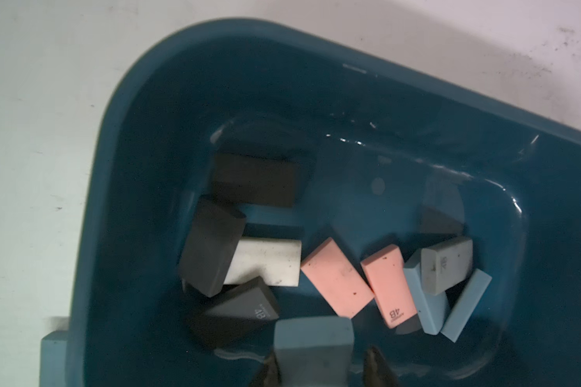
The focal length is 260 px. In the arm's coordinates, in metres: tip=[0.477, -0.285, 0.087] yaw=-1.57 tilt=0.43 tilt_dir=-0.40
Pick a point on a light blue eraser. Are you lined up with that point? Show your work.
Light blue eraser: at (313, 365)
Spot straight below the gripper: (325, 360)
Offset right in the image ≈ -0.005 m
Offset up in the image ≈ 0.006 m
Image right, in the arm's axes = (cos(yaw), sin(yaw)) = (cos(-1.57), sin(-1.57)) = (0.001, -1.000)
Image up, in the arm's axes = (-sin(yaw), cos(yaw)) = (1.000, 0.001)
Move = offset right × image right + offset up × image up = -0.005 × (0.001, -1.000) + 0.006 × (1.000, 0.001) = (0.006, 0.005) m
New position = tip + move = (0.477, -0.285) + (0.006, 0.005) = (0.483, -0.280) m
Length of the move = √(0.006² + 0.005²) = 0.008 m
Lined up (within 0.02 m)? 0.008 < 0.02, so yes
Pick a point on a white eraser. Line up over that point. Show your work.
White eraser: at (266, 267)
Spot straight below the gripper: (325, 360)
Offset right in the image ≈ -0.022 m
Offset up in the image ≈ 0.018 m
Image right, in the arm's axes = (cos(yaw), sin(yaw)) = (cos(-1.57), sin(-1.57)) = (0.001, -1.000)
Image up, in the arm's axes = (-sin(yaw), cos(yaw)) = (1.000, 0.001)
Move = offset right × image right + offset up × image up = -0.022 × (0.001, -1.000) + 0.018 × (1.000, 0.001) = (0.018, 0.022) m
New position = tip + move = (0.477, -0.285) + (0.018, 0.022) = (0.495, -0.263) m
Length of the move = √(0.018² + 0.022²) = 0.028 m
Lined up already (within 0.02 m)? 0.028 ≥ 0.02, so no
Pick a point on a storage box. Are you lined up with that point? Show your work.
Storage box: at (563, 264)
Spot straight below the gripper: (325, 360)
Offset right in the image ≈ 0.156 m
Offset up in the image ≈ 0.016 m
Image right, in the arm's axes = (cos(yaw), sin(yaw)) = (cos(-1.57), sin(-1.57)) = (0.001, -1.000)
Image up, in the arm's axes = (-sin(yaw), cos(yaw)) = (1.000, 0.001)
Move = offset right × image right + offset up × image up = 0.156 × (0.001, -1.000) + 0.016 × (1.000, 0.001) = (0.016, -0.156) m
New position = tip + move = (0.477, -0.285) + (0.016, -0.156) = (0.493, -0.441) m
Length of the move = √(0.016² + (-0.156)²) = 0.157 m
Lined up (within 0.02 m)? 0.157 ≥ 0.02, so no
